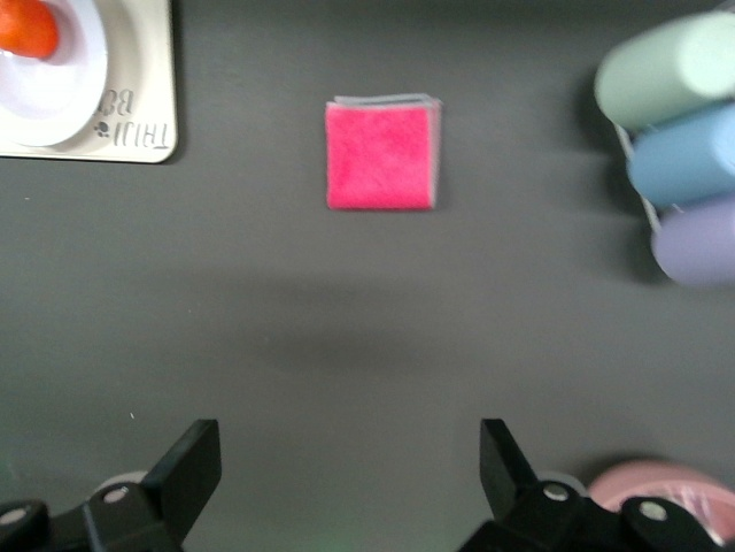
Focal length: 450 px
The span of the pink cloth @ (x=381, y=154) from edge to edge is 12 centimeters.
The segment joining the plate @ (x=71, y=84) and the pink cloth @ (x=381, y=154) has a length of 41 centimeters.
